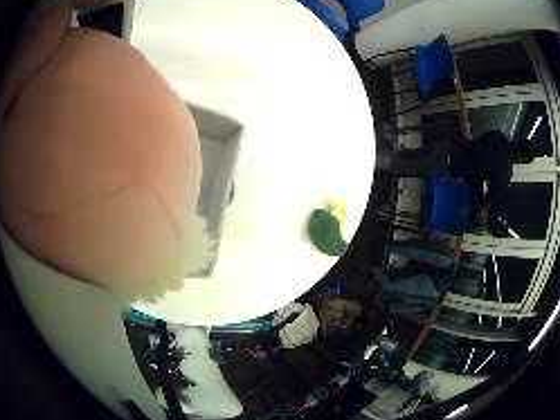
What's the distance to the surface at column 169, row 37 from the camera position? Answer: The camera is 8.1 inches from the surface at column 169, row 37.
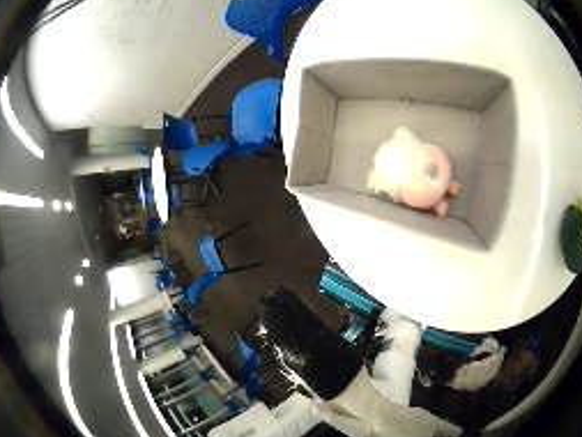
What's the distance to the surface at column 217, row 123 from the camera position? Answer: The camera is 80.8 inches from the surface at column 217, row 123.
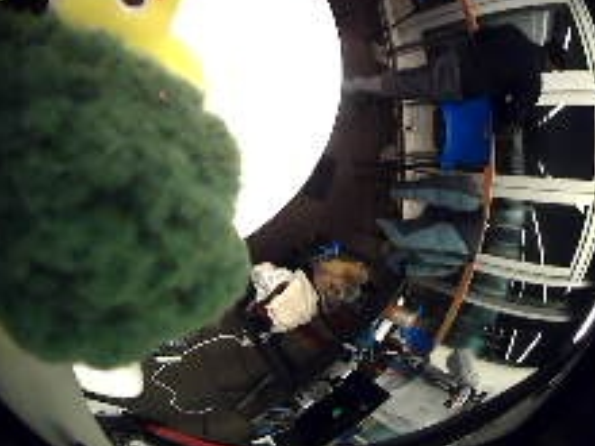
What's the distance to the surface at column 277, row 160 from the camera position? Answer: The camera is 18.6 inches from the surface at column 277, row 160.
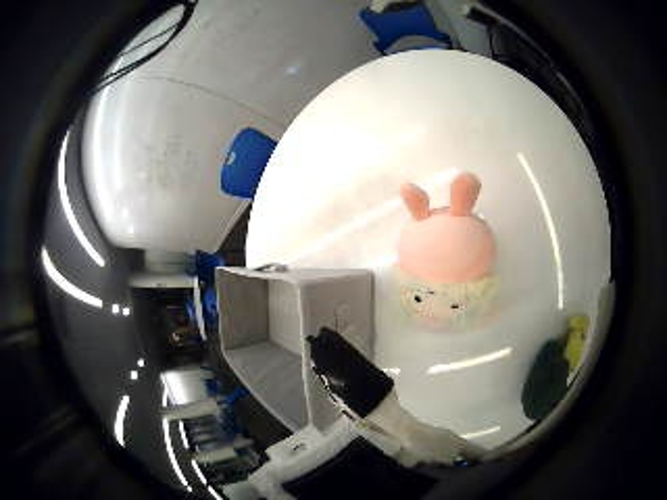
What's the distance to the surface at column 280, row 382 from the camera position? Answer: The camera is 9.3 inches from the surface at column 280, row 382.
